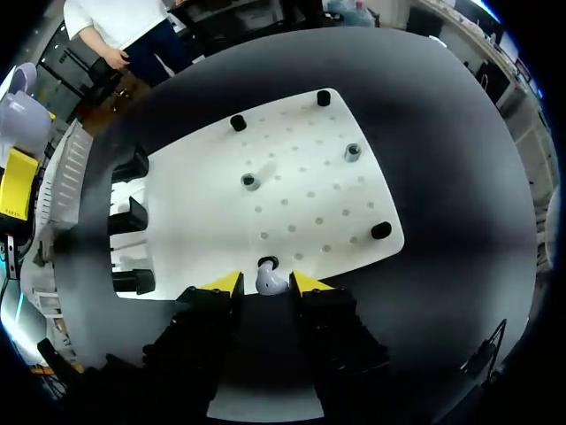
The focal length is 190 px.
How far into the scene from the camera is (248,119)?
16.0 centimetres

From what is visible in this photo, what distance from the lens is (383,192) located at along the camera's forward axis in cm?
12.2

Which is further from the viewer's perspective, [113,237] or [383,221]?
[113,237]

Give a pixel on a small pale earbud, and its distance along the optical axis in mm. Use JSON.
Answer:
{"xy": [271, 282], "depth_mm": 95}

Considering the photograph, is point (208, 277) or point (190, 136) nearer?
point (208, 277)

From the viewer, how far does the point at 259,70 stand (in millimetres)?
187

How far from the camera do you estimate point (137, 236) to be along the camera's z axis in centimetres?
15.7

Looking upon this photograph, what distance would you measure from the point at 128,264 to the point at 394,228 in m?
0.254

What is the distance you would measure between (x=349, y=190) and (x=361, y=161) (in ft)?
0.088

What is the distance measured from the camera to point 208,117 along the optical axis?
0.181m

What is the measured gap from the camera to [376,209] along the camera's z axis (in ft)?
0.396

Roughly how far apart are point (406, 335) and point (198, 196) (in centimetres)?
21.4

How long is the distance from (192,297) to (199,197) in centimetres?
9.3

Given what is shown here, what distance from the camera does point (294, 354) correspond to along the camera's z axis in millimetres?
111

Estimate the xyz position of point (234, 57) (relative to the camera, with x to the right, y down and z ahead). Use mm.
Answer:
(-56, -222, 208)

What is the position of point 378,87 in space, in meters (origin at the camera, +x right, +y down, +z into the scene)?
(0.116, -0.131, 0.150)

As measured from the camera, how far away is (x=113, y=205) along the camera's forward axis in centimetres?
17.7

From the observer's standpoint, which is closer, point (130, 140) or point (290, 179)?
point (290, 179)
